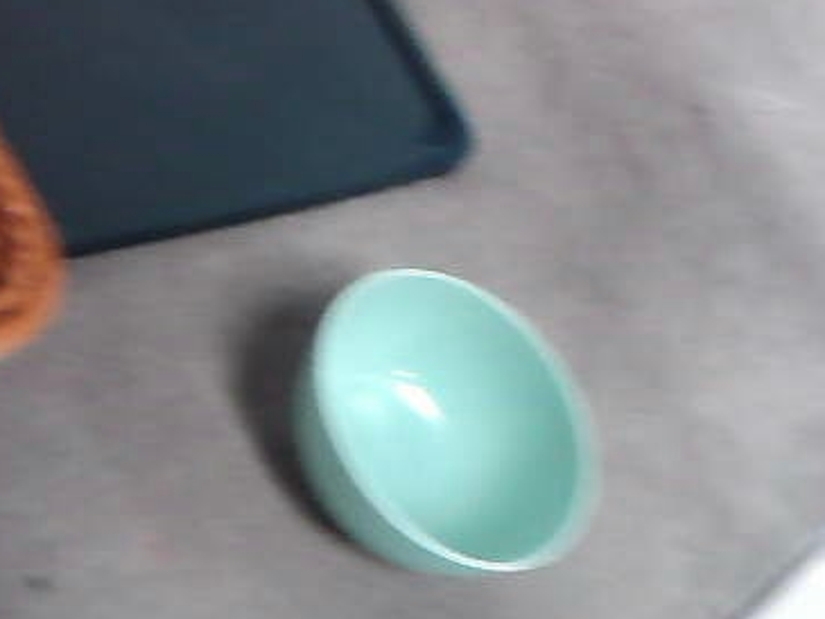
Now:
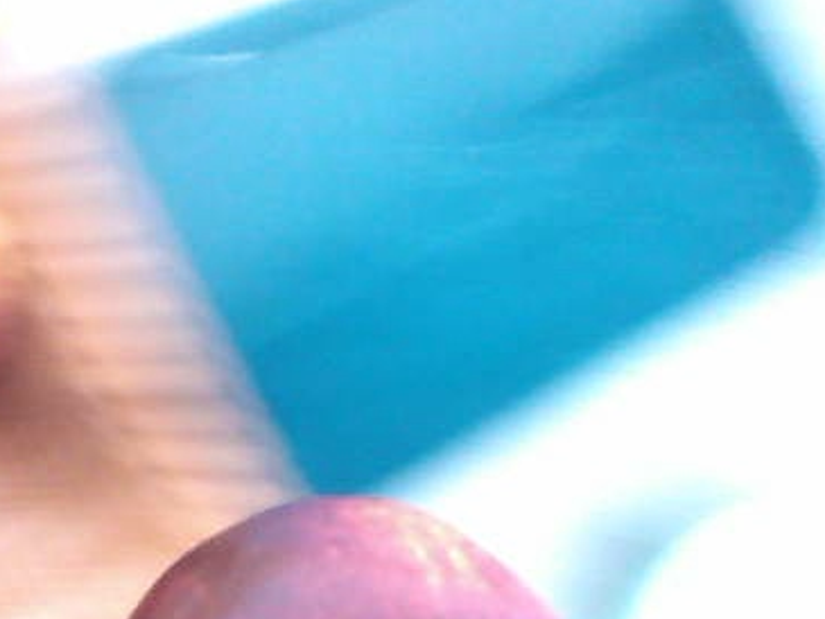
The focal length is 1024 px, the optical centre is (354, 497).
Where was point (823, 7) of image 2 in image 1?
[443, 26]
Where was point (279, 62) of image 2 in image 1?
out of view
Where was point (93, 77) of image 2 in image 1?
out of view
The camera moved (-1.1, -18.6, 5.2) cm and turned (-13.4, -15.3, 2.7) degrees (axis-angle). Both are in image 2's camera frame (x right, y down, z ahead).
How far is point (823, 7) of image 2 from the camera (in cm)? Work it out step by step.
Same point in image 1: (443, 26)
Lens distortion: small
With the camera's turn undone = (443, 26) rotated by (13.4, 15.3, -2.7) degrees = (738, -365)
Shift in y = -365 - 7 = -372 px
Pixels from centre = -365 - 497 = -862 px
Depth = (focal length * move down - pixels from centre * move ahead) / shift = (1024 * (-18.6) - (-862) * 5.2) / (-372) = (-19046.4 - (-4482.4)) / (-372) = -14564 / (-372) = 39.2 cm
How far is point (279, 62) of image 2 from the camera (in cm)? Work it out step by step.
Same point in image 1: out of view, so can't triangulate
Estimated depth ~ 32.6 cm
